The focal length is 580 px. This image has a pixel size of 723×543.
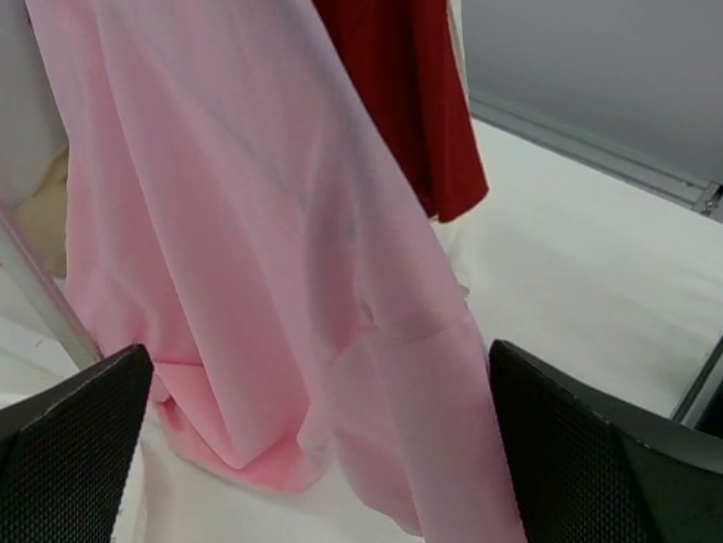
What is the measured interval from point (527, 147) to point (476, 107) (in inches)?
4.82

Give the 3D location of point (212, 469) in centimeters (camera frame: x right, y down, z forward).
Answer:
(-12.5, 16.5, 46.9)

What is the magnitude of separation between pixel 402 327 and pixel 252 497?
392 millimetres

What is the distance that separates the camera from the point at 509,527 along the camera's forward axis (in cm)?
12.7

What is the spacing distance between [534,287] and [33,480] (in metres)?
0.541

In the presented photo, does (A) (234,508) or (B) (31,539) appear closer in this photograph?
(B) (31,539)

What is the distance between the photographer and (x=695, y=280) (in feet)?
1.890

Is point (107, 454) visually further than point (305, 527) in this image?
No

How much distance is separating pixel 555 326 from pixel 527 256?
0.087 m

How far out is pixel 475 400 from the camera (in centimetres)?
12.3

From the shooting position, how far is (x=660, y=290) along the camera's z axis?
22.46 inches

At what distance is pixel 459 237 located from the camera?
620 millimetres

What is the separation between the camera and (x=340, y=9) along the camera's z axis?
0.376m

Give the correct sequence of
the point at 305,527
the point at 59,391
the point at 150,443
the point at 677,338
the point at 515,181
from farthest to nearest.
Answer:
1. the point at 515,181
2. the point at 677,338
3. the point at 150,443
4. the point at 305,527
5. the point at 59,391

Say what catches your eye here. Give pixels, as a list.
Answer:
- pink t-shirt (246,224)

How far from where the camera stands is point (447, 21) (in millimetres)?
367

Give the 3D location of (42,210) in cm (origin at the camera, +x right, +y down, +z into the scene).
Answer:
(-40.2, -7.6, 70.0)

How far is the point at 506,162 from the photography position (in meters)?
0.701
